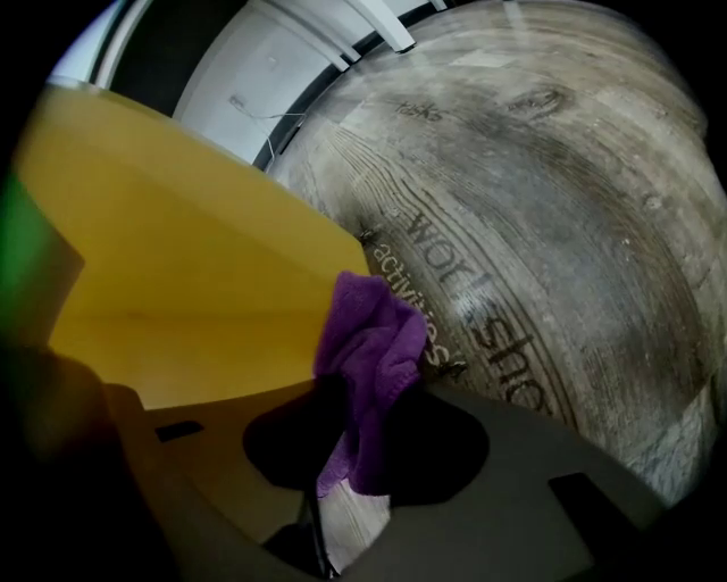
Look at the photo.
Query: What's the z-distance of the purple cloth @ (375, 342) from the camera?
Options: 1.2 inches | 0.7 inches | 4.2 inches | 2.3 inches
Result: 4.2 inches
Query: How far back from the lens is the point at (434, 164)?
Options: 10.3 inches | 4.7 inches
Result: 4.7 inches
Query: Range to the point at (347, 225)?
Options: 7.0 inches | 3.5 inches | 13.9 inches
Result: 7.0 inches
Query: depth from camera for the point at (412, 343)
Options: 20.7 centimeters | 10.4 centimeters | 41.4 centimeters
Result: 10.4 centimeters
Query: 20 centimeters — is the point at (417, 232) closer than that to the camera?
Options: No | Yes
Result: Yes
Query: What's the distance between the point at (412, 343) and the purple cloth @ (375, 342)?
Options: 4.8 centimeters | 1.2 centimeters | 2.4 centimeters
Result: 2.4 centimeters
